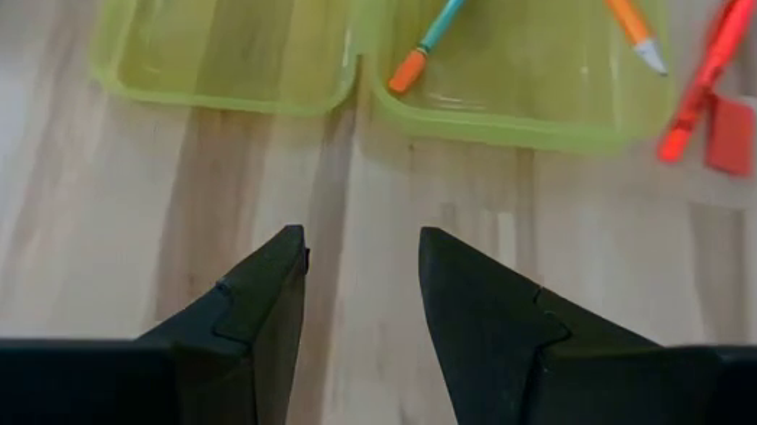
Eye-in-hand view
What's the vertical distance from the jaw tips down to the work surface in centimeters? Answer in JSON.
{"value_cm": 12.1}
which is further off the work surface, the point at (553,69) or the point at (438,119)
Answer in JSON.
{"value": "point at (438,119)"}
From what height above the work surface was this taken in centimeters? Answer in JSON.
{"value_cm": 23.0}
